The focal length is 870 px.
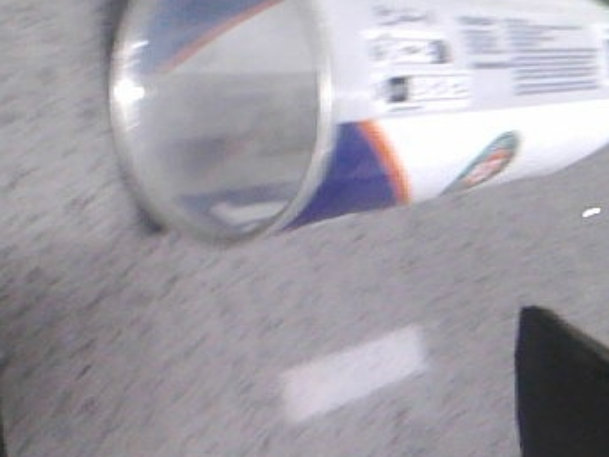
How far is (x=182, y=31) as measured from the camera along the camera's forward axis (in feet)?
0.75

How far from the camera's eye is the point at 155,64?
0.762 ft

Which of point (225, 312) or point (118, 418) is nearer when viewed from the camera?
point (118, 418)

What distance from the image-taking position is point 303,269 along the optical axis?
0.927 ft

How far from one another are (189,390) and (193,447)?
1.5cm

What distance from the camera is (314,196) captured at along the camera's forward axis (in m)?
0.20

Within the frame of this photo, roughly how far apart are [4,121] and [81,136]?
22mm

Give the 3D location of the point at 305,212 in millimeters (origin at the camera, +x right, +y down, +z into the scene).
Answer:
(0, -4, 207)

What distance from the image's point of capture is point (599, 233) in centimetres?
45.4

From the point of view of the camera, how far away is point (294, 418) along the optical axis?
0.27 m

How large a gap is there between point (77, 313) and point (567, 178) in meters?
0.29

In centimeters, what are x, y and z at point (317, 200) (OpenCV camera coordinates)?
(0.3, -0.7, 20.5)

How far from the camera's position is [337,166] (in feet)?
0.66

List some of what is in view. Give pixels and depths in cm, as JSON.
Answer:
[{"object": "can", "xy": [399, 95], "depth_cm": 21.0}]

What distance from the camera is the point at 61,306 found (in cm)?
21.4

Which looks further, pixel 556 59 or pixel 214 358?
pixel 556 59

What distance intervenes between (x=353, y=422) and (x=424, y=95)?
0.391ft

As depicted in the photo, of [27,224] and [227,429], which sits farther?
[227,429]
